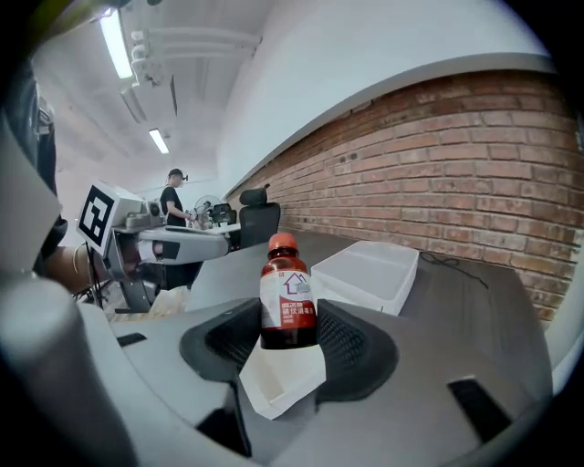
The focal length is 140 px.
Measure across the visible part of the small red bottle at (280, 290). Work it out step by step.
Physical span: about 4.2 cm
Endpoints: (260, 291), (310, 290)
Span in pixels = sqrt((310 - 260)^2 + (291 - 290)^2) = 50 px
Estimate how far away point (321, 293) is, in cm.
33.2
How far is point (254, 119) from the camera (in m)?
1.18
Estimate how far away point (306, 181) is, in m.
1.00
